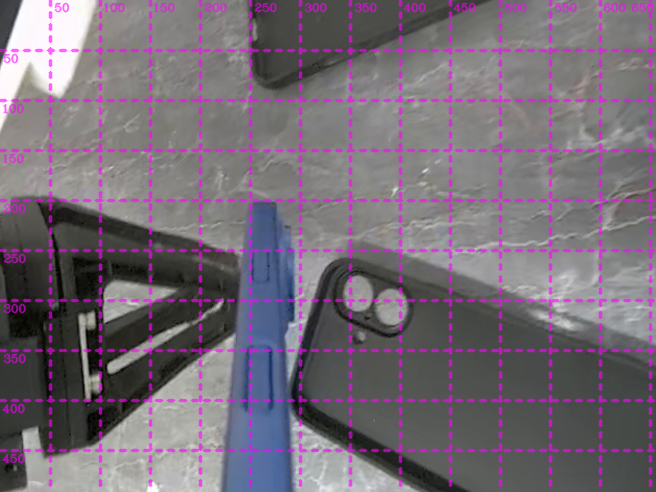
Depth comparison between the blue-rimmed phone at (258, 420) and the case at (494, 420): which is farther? the case
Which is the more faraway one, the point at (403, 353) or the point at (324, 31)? the point at (324, 31)
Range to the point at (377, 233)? 12.4 inches
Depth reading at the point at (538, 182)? 11.1 inches
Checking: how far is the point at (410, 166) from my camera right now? 12.3 inches
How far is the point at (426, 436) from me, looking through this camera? 11.3 inches
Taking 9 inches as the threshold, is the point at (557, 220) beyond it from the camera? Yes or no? yes
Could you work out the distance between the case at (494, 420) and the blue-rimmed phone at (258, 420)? 8.1 inches
